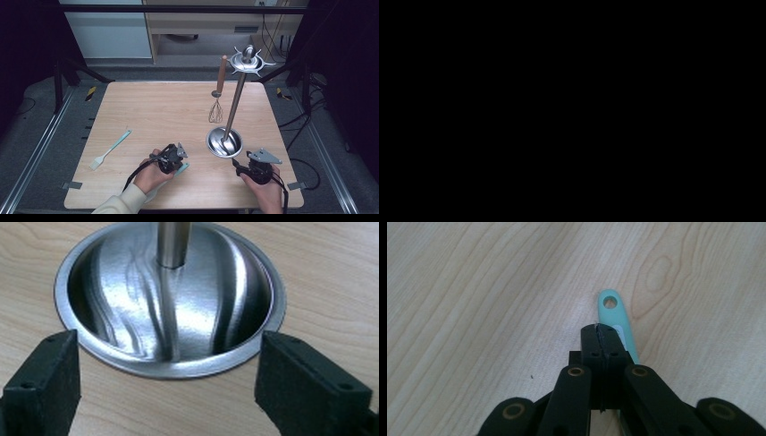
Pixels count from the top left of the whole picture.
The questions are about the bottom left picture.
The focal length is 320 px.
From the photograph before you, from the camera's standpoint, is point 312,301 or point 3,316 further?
point 312,301

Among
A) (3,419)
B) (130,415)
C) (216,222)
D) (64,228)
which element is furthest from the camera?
(216,222)

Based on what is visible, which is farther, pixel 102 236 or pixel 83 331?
pixel 102 236

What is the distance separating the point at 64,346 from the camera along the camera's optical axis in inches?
3.38

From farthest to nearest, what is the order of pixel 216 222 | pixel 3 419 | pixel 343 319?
1. pixel 216 222
2. pixel 343 319
3. pixel 3 419

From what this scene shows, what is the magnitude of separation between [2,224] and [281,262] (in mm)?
214

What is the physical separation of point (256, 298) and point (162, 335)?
64 mm

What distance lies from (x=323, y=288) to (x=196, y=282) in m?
0.085

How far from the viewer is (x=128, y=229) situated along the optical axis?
23.4cm

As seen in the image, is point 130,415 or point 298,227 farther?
point 298,227

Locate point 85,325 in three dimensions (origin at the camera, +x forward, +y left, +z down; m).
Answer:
(0.178, 0.059, -0.002)

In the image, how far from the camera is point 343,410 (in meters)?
0.073

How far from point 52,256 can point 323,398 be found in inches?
7.93

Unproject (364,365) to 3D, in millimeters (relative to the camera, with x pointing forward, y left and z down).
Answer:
(189, -93, 20)

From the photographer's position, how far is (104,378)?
0.537 ft

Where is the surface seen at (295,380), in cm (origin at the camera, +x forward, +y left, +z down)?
(8.6, -2.6, 1.3)

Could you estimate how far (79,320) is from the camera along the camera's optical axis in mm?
179

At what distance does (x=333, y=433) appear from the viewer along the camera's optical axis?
0.075 metres

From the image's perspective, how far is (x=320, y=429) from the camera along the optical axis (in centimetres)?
7.8

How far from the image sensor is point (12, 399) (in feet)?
0.205

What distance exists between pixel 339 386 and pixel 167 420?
95mm

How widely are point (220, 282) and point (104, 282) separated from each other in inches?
2.83

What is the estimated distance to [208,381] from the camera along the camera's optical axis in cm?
17.1
